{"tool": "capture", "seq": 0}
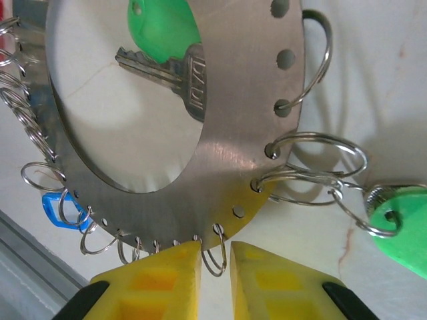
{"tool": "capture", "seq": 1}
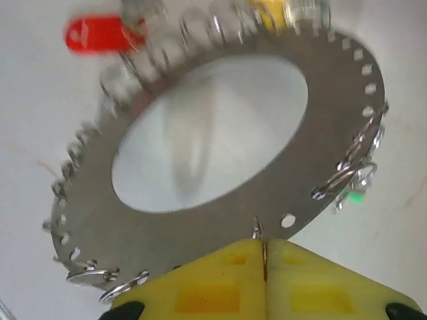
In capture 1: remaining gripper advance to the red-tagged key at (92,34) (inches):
6
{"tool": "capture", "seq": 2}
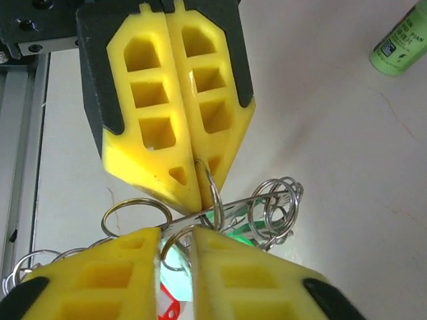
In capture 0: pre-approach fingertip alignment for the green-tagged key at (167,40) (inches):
left 1 / up 3
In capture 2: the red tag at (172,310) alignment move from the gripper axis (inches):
left 0 / down 7
